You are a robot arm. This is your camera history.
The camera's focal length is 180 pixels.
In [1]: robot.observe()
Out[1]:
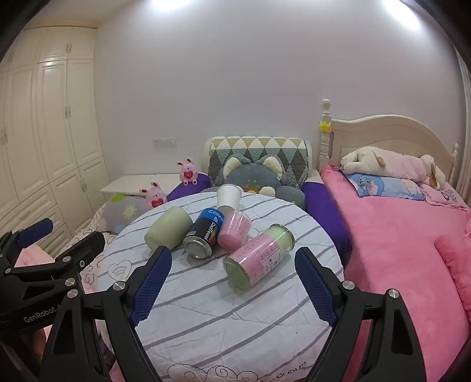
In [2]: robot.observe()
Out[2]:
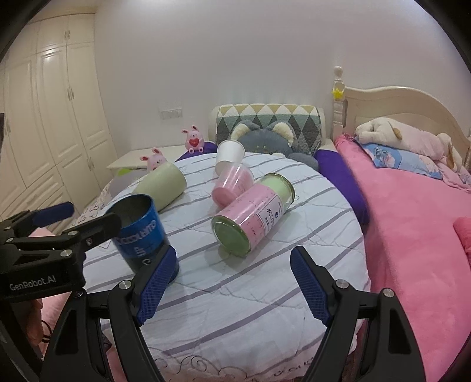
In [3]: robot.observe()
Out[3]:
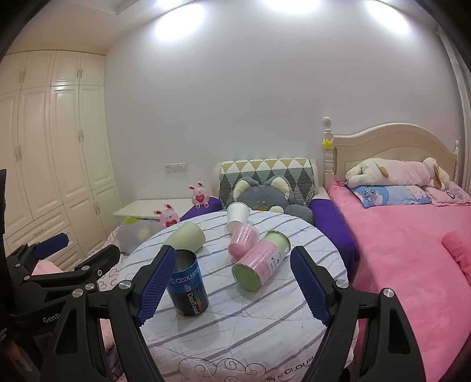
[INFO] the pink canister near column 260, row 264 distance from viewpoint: 0.298 m
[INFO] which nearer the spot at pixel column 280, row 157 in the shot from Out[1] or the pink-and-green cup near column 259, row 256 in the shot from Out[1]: the pink-and-green cup near column 259, row 256 in the shot from Out[1]
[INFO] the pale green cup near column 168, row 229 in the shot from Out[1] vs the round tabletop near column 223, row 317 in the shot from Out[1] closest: the round tabletop
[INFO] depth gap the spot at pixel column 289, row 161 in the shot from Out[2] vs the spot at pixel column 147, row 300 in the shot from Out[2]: 0.392 m
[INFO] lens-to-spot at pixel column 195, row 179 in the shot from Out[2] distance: 0.425 m
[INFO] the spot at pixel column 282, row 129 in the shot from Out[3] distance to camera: 1.195 m
